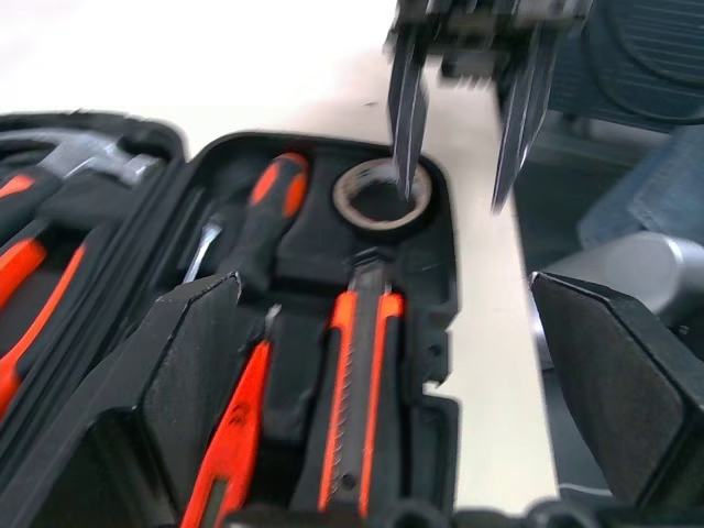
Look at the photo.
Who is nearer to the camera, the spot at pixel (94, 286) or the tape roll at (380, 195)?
The spot at pixel (94, 286).

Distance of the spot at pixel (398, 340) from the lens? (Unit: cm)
18.1 cm.

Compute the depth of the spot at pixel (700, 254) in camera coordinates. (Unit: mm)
356 mm.

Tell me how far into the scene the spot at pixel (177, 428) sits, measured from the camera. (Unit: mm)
68 mm.

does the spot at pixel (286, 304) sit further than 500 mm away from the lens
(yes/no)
No.

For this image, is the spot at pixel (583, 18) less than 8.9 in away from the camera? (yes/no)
Yes.

